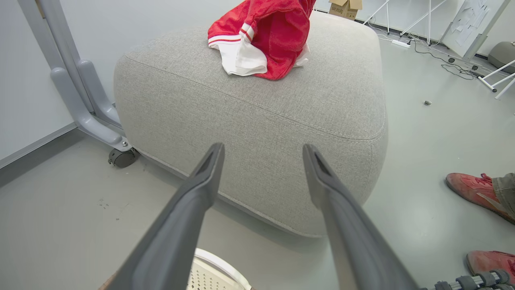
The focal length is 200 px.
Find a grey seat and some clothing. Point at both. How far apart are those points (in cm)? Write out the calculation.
Grey seat: pixel (262, 112), depth ≈ 29.6 cm
Clothing: pixel (265, 38), depth ≈ 30.7 cm
Gap across the image ≈ 11.9 cm
Depth gap = 30.7 − 29.6 = 1.1 cm
Straight-line distance = √(gap across the image² + depth gap²) = √(11.9² + 1.1²) = 12.0 cm
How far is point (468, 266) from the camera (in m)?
0.465
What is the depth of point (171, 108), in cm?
34.1
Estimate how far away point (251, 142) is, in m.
0.304
